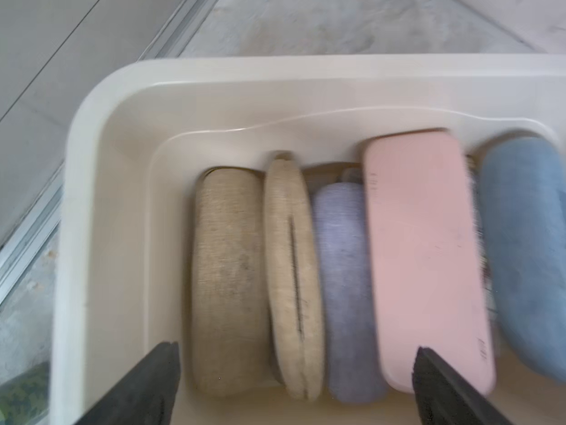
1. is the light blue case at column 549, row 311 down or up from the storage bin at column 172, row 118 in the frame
down
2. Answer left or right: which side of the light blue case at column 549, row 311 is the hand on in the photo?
left
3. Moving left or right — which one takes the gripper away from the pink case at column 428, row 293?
left
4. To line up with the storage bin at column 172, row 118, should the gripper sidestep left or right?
left
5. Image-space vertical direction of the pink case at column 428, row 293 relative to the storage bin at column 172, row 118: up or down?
down
